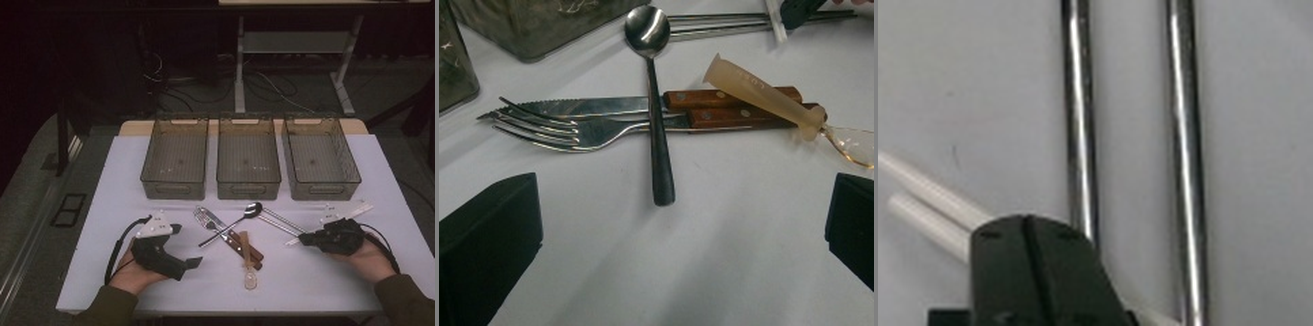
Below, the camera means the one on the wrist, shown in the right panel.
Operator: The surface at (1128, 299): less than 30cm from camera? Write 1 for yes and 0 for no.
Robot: 1
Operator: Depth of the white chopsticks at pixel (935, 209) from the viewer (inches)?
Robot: 4.9in
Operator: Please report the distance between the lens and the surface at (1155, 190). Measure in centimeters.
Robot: 13.1cm
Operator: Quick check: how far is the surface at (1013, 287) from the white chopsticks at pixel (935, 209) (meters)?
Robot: 0.050m
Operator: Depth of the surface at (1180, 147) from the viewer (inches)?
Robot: 5.3in
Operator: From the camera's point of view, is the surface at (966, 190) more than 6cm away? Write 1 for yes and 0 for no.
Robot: 1
